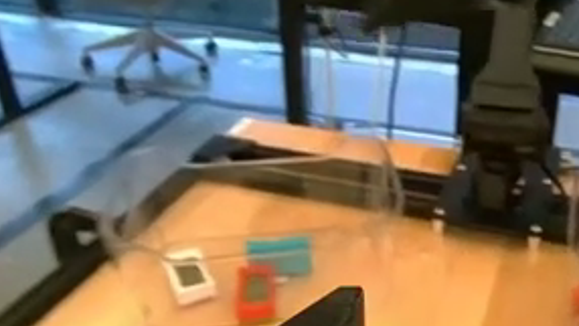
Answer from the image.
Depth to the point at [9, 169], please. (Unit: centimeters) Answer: 278.6 cm
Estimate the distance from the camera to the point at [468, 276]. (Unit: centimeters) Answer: 64.3 cm
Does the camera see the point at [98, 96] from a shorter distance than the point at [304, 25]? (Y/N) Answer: N
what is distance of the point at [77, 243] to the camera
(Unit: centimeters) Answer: 74.4 cm
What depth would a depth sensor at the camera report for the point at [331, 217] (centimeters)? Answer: 76.0 cm
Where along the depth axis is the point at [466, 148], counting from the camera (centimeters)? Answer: 68.0 cm
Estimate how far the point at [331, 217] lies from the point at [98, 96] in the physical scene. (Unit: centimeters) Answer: 280.9 cm
